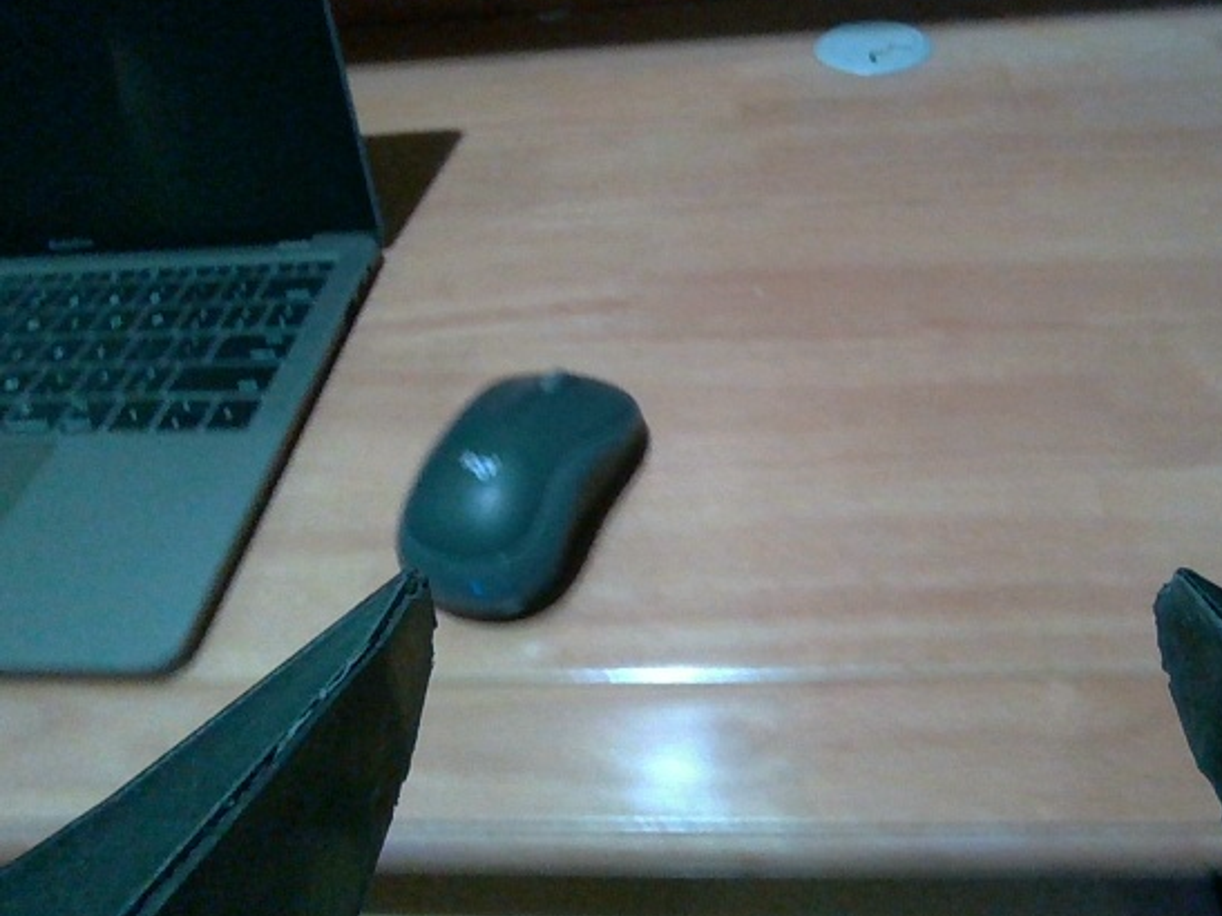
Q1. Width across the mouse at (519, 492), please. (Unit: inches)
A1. 2.3 inches.

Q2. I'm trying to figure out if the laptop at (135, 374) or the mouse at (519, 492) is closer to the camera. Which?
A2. The mouse.

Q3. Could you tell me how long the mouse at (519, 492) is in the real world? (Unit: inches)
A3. 3.5 inches.

